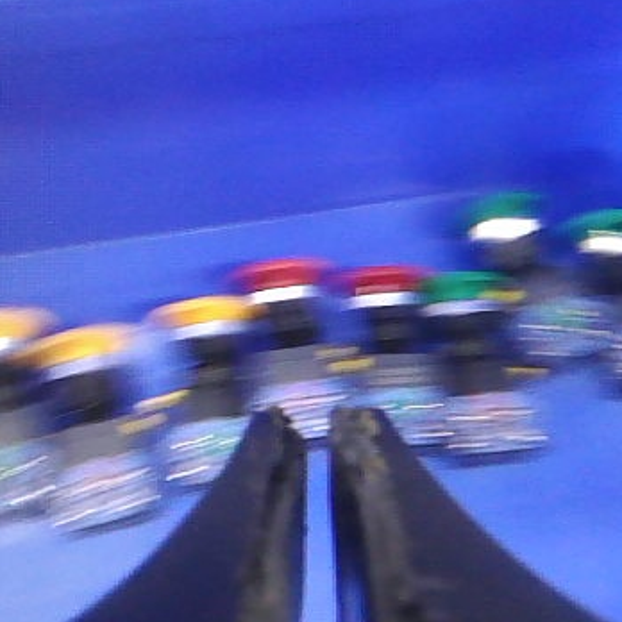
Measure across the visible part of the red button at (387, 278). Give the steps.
True size ≈ 3.5 cm
Endpoints: (345, 282), (427, 276)
Size in the image = √((427 - 345)² + (282 - 276)²) = 82 px
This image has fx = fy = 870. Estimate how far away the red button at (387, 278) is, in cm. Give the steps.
Distance = focal length × true size / size in the image = 870 × 3.5 / 82 = 37.1 cm
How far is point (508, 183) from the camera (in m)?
0.421
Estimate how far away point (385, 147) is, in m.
0.374
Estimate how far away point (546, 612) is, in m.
0.072
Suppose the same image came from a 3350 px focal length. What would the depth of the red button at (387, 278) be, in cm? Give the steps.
Distance = focal length × true size / size in the image = 3350 × 3.5 / 82 = 143.0 cm
